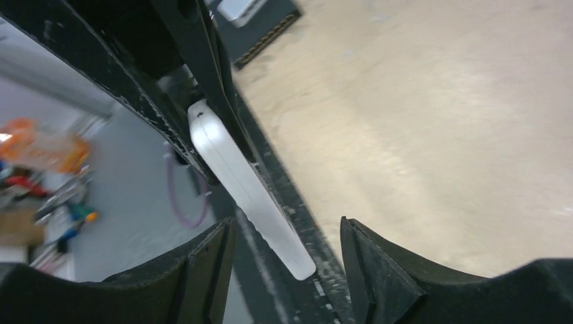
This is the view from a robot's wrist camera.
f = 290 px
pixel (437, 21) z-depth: 39.8 centimetres
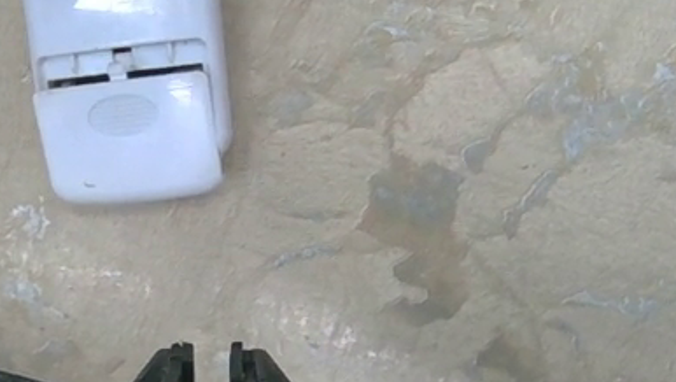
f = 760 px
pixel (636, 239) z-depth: 22.0 centimetres
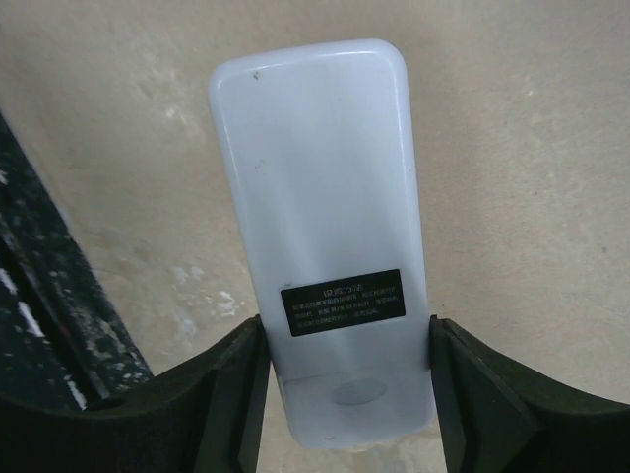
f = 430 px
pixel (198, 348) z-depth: 21.7 centimetres
